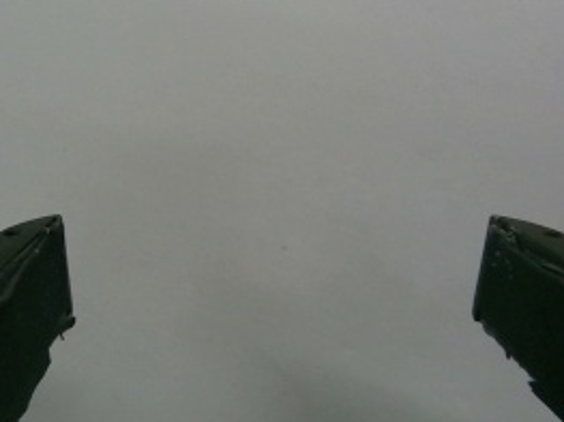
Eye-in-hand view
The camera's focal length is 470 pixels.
between the spot at 181,309 and the spot at 5,144 which is further from camera
(A) the spot at 181,309
(B) the spot at 5,144
(B) the spot at 5,144

For the spot at 537,380 and the spot at 264,146, which is farther from the camera?
(A) the spot at 264,146
(B) the spot at 537,380
(A) the spot at 264,146

dist the spot at 537,380 to the spot at 462,240?
(A) 100 millimeters
(B) 58 millimeters
(A) 100 millimeters

From this vantage point, how far off is the spot at 468,408?
(A) 233 millimeters
(B) 147 millimeters
(B) 147 millimeters

How long would a straight line from the spot at 264,146 to the spot at 5,144 be?
(A) 102 millimeters
(B) 157 millimeters
(A) 102 millimeters

i need the depth for the spot at 509,240
(A) 90 millimeters
(B) 49 millimeters
(C) 309 millimeters
(D) 167 millimeters
(A) 90 millimeters

